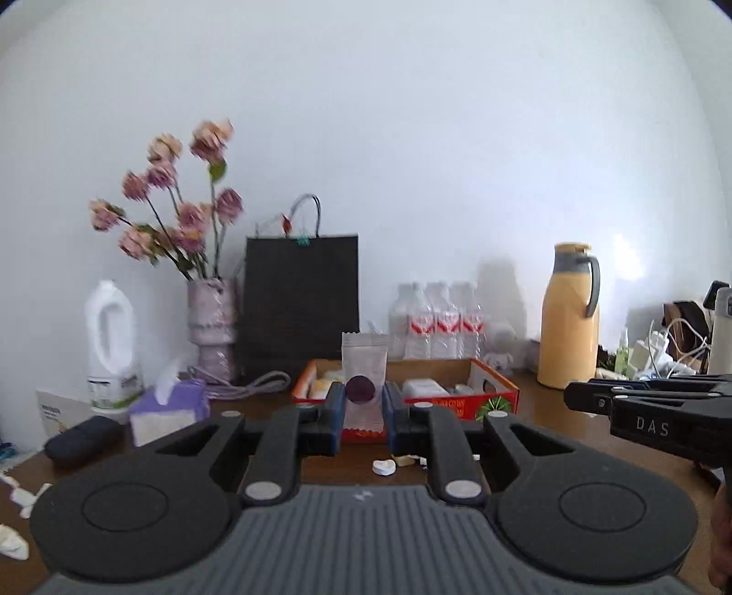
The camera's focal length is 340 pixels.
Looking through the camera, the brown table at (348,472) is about 37.3 cm away.
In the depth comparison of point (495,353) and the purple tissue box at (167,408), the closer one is the purple tissue box at (167,408).
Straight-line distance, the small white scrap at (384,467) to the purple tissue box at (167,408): 28.8 cm.
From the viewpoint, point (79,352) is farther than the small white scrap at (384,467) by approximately 42.1 cm.
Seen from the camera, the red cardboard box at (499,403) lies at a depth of 44.3 cm.
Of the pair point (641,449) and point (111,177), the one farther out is point (111,177).
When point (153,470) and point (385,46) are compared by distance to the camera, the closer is point (153,470).
